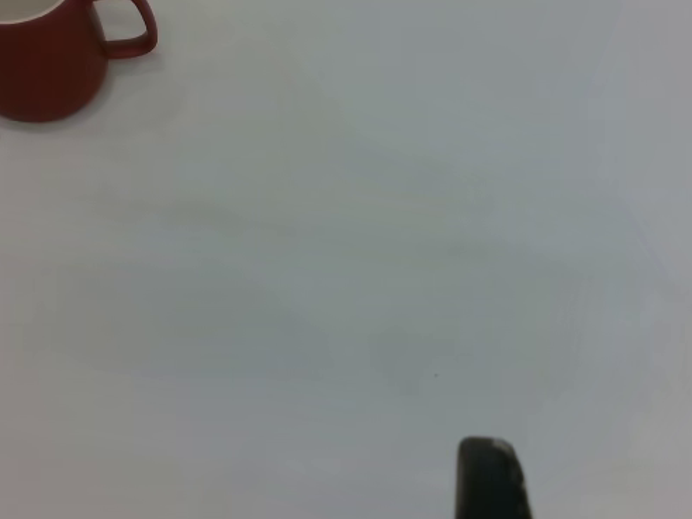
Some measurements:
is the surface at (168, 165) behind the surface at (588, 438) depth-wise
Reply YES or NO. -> YES.
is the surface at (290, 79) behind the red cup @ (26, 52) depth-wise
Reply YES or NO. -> YES.
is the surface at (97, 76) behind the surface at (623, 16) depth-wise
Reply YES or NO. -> NO.
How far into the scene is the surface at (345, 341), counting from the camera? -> It's 506 millimeters away.
